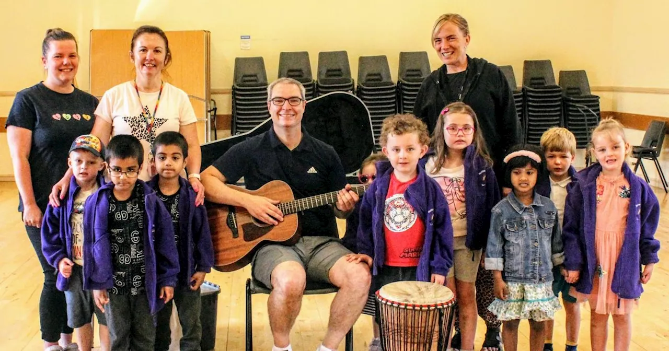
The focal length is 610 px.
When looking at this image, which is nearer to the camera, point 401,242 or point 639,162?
point 401,242

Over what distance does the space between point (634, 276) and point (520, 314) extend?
0.51 meters

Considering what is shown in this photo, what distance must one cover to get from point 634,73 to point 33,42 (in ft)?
25.8

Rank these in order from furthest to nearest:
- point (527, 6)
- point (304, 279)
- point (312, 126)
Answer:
1. point (527, 6)
2. point (312, 126)
3. point (304, 279)

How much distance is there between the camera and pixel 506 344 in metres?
2.74

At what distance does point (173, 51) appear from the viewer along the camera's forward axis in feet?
24.9

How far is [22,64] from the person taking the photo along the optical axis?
7.95 m

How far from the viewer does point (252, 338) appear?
10.5ft

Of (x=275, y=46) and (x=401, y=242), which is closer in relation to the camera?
(x=401, y=242)

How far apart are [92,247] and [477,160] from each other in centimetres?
164

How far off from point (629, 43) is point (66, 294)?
7.84 metres

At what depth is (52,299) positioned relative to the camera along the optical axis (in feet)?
9.12

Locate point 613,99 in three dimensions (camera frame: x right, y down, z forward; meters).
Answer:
(3.90, -1.06, 8.56)

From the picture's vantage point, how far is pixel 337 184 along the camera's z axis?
2920 mm

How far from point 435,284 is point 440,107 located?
1.03m

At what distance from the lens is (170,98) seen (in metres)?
2.78

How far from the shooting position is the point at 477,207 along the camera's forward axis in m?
2.70

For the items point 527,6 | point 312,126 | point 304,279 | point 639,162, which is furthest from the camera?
point 527,6

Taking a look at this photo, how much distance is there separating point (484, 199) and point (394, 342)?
2.50 ft

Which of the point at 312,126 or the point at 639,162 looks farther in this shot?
the point at 639,162

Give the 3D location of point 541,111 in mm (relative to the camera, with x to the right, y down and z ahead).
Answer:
(2631, -813, 7777)

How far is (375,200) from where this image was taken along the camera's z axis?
2656mm

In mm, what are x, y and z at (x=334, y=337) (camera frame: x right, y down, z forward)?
(-1, 692, 2613)
